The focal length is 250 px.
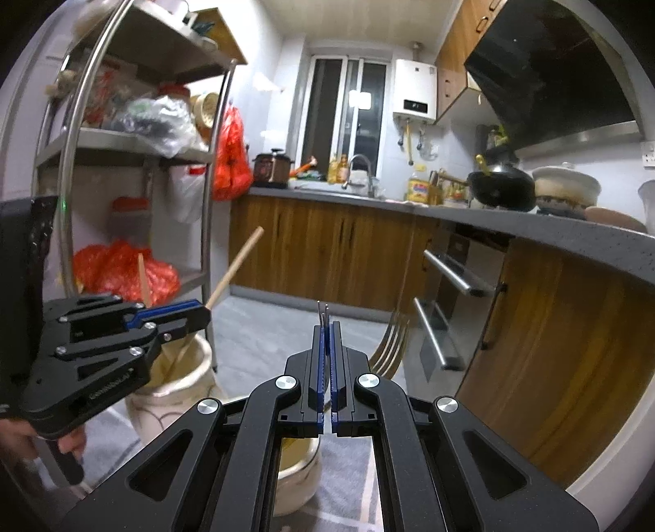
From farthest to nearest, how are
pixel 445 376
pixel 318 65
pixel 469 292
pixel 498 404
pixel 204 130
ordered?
1. pixel 318 65
2. pixel 204 130
3. pixel 445 376
4. pixel 469 292
5. pixel 498 404

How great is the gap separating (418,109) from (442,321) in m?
1.664

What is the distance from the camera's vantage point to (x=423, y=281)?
1.091 m

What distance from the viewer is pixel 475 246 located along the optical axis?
58.3cm

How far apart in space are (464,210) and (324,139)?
1.778m

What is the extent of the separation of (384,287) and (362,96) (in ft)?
5.598

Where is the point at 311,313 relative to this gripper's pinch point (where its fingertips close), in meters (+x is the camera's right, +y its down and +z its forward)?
(-0.114, 0.253, 1.552)

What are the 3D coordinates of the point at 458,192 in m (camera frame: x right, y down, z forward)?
(0.896, -0.535, 1.519)

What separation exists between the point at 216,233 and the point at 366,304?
3.530 feet

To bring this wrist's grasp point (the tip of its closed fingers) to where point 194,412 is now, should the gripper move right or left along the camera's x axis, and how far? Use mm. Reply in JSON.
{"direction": "left", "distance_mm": 41}

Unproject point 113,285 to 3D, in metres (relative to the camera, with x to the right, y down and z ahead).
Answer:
(-0.542, 0.036, 0.466)

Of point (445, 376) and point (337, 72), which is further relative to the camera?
point (337, 72)

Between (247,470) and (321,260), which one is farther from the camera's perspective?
(321,260)

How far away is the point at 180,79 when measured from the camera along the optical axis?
68.2cm

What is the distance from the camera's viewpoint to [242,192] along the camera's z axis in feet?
4.690

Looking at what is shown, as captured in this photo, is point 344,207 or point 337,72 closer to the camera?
point 344,207

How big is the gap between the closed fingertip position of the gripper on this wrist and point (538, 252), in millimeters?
400

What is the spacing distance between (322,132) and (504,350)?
2.183m

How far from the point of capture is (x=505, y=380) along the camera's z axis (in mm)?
339

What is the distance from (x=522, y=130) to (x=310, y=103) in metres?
1.811

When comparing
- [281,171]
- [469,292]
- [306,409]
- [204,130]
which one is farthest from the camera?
[281,171]

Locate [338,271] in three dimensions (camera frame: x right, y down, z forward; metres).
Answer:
(0.064, 0.008, 1.598)

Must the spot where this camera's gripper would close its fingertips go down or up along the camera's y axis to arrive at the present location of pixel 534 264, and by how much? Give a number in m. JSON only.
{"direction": "up", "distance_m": 0.047}

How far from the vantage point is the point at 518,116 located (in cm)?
78.2

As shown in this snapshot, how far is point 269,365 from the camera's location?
1.106 metres

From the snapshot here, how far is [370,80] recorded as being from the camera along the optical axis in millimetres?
1818

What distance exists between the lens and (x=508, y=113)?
842 mm
